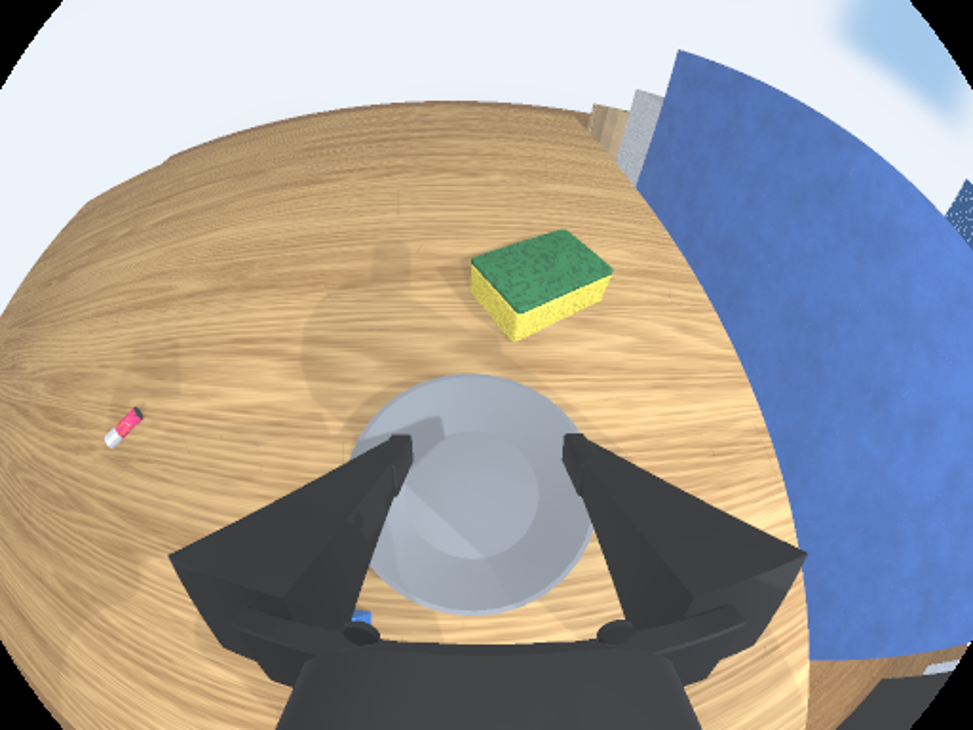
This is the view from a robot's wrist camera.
Left or right: which way must the jaws travel to line up with the battery at [124, 426]? Left.
am I lined up on the plate at [477, 497] to within 3 cm
Answer yes or no. No.
aim check on the sponge at [538, 282], tolerance 3.9 cm
Answer yes or no. No.
Does reaching the spot at pixel [552, 307] mean moving the hand left or right? Right.
Along the hand's own axes, what displacement gets it to the spot at pixel [297, 268]? 19.5 cm to the left, then 10.1 cm up, then 19.2 cm forward.
Across and up/down, how far is the spot at pixel [648, 213] from where the TCP is pointing? 22.7 cm to the right, then 19.4 cm up.
How far is it, along the gripper's heading, from the fingertips to the sponge at [538, 282]? 13.3 cm.
